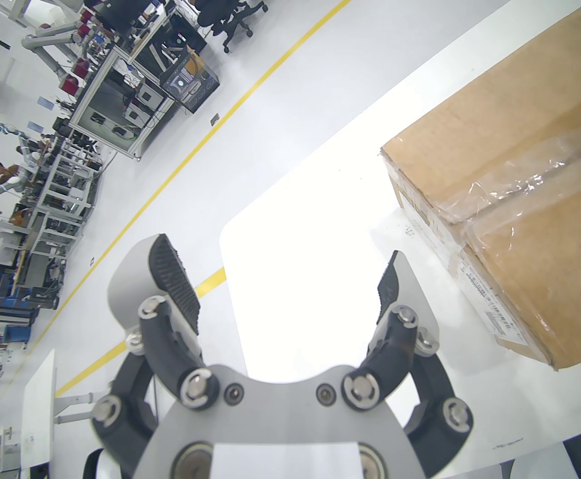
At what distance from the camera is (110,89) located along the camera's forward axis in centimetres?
262.0

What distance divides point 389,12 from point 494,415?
6.921 ft

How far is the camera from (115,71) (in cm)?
265.7

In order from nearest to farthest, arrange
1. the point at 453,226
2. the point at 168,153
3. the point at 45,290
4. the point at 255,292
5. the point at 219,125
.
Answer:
the point at 453,226
the point at 255,292
the point at 219,125
the point at 168,153
the point at 45,290

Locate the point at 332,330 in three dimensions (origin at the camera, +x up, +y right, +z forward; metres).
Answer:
(-0.153, 0.086, 0.375)

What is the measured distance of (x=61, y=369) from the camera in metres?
2.673

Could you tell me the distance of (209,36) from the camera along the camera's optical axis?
3.039 metres

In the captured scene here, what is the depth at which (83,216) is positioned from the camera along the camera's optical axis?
3836mm

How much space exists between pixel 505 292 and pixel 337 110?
4.784 ft

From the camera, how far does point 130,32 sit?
7.090 feet

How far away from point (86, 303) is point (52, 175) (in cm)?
255.8

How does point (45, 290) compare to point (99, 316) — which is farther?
point (45, 290)

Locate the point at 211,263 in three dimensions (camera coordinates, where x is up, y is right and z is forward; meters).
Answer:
(-0.153, -0.508, 1.551)

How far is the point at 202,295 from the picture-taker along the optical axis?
4.971 feet

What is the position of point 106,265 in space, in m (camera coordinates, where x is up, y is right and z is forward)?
(-0.289, -2.239, 2.666)

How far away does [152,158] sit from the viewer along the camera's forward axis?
109.43 inches

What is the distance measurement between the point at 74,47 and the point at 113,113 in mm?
1113

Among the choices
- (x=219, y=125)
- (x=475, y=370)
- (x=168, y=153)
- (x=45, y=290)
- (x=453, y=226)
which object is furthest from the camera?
(x=45, y=290)

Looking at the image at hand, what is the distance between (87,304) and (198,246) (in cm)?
224.3

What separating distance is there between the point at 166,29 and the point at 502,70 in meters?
3.425

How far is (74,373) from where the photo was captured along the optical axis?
238.7 cm

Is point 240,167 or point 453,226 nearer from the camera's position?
point 453,226

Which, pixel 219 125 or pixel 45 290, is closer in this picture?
pixel 219 125
